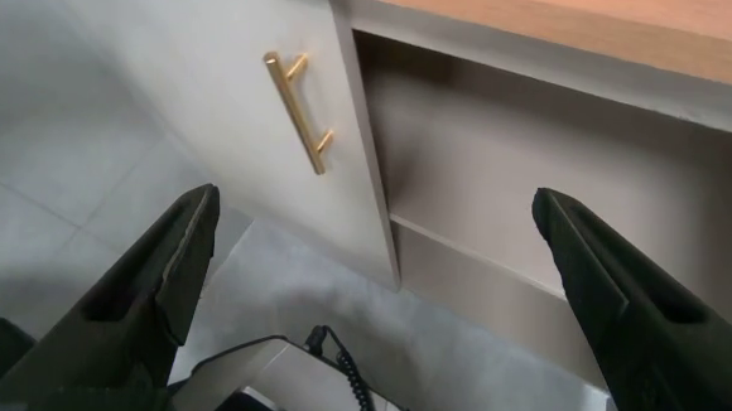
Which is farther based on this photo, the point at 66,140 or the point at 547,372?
the point at 547,372

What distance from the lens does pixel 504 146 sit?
0.572 meters

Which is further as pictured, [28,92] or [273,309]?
[273,309]

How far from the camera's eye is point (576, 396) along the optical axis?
0.726 metres

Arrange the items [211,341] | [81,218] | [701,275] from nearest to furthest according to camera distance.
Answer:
[701,275], [81,218], [211,341]

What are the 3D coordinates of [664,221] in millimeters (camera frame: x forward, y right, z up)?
(491, 347, -18)

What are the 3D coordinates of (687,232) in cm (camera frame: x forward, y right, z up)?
(48.0, 36.4, -3.1)

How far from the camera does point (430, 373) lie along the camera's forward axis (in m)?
0.798

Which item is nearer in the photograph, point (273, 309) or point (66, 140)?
point (66, 140)

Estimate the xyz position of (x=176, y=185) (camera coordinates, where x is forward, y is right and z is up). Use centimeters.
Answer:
(71.9, -33.8, 3.5)

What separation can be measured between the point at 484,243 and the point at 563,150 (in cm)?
17.5

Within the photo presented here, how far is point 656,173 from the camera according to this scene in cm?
52.3

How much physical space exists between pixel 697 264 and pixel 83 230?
2.648ft

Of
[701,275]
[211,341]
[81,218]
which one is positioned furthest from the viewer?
[211,341]

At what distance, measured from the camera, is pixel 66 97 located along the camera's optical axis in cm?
51.4

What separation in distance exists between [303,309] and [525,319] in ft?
1.515

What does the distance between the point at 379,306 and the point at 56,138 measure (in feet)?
2.112

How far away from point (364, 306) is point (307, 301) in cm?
13.2

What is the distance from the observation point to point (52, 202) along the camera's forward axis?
55.4cm

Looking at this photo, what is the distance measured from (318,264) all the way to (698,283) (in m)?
0.691

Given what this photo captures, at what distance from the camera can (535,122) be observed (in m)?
0.581

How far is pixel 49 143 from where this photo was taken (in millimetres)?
520

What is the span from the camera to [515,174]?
552mm
